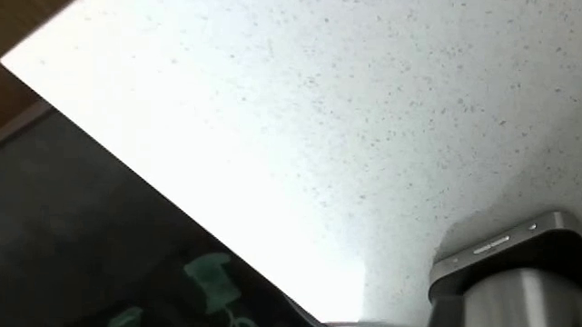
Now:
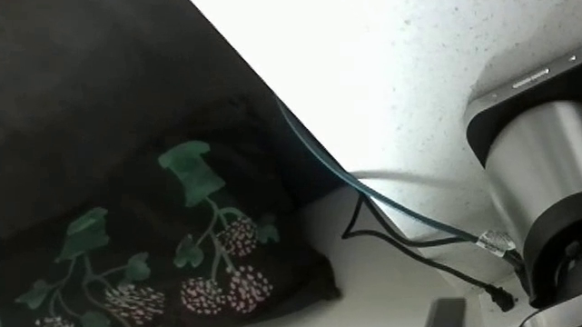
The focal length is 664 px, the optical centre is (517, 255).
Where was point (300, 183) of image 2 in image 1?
hidden
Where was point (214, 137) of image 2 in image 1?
hidden
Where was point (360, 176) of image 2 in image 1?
[333, 325]
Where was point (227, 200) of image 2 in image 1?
[242, 310]
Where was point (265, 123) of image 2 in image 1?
hidden
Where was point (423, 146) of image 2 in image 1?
[394, 299]
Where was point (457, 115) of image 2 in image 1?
[424, 273]
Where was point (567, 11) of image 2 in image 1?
[525, 182]
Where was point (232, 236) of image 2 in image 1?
out of view
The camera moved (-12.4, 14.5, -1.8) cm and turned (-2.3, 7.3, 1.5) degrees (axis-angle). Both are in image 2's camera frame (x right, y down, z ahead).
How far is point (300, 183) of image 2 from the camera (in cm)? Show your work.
Same point in image 1: hidden, so can't triangulate
Estimated depth ≈ 117.7 cm
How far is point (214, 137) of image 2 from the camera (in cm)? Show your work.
Same point in image 1: hidden, so can't triangulate
Estimated depth ≈ 103.9 cm
